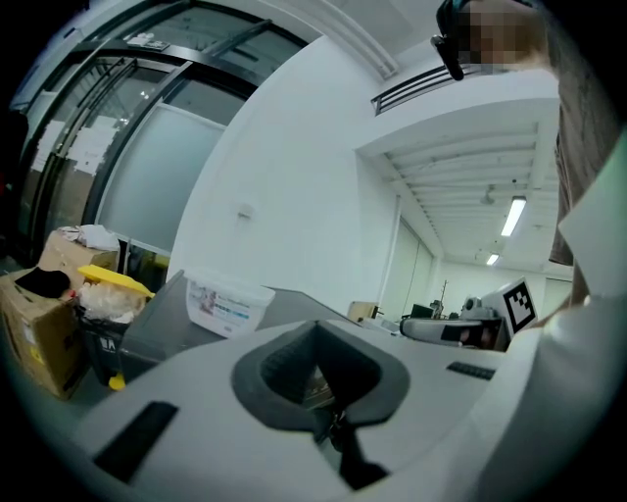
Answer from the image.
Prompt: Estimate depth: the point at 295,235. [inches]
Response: 45.6 inches

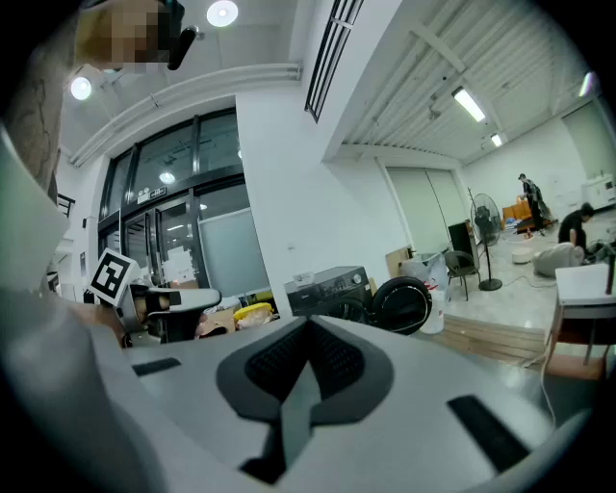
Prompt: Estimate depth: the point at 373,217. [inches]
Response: 82.7 inches

